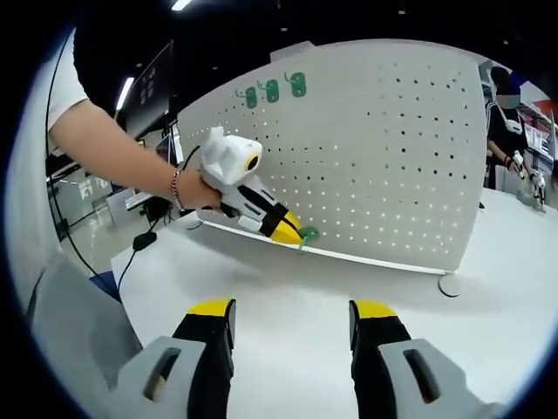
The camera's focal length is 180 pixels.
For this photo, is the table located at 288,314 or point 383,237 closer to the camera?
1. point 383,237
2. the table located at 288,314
2
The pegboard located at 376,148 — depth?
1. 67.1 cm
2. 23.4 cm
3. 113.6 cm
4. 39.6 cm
2
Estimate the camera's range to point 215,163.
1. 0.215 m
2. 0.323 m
1
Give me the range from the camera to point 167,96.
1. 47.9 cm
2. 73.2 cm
1
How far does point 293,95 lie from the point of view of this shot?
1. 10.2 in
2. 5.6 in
1
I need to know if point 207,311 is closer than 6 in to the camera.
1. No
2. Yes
2
